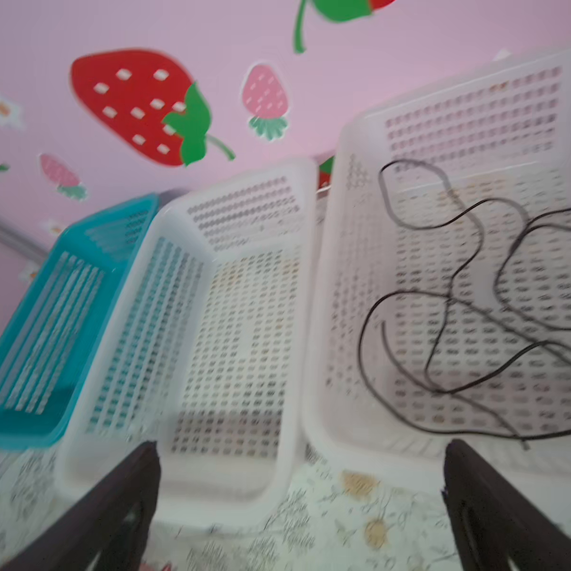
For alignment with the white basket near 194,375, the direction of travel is left.
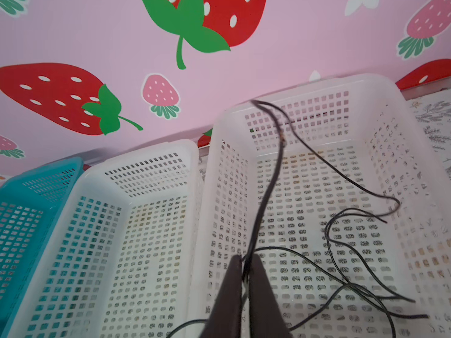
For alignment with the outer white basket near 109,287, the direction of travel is left.
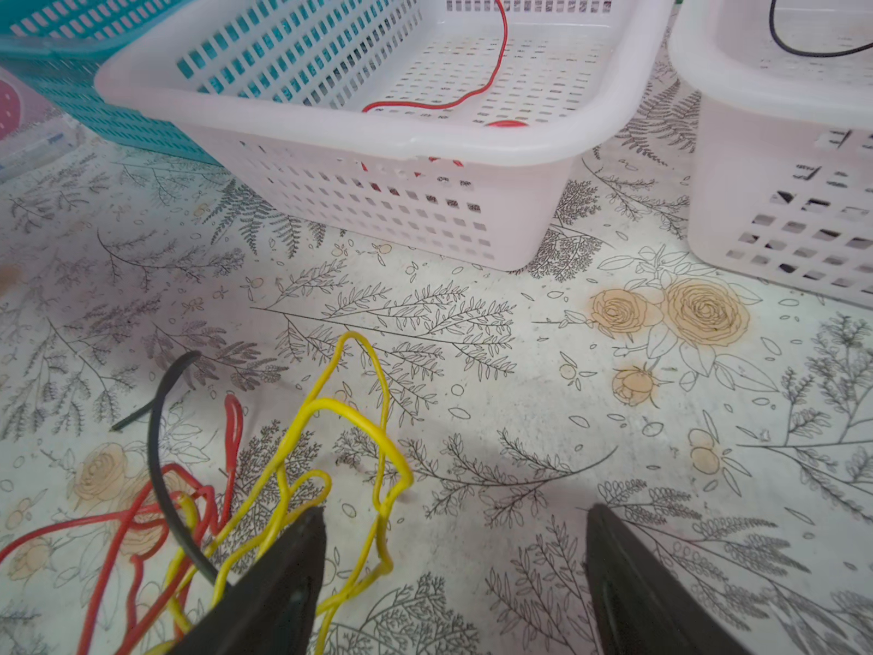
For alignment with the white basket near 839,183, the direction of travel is right.
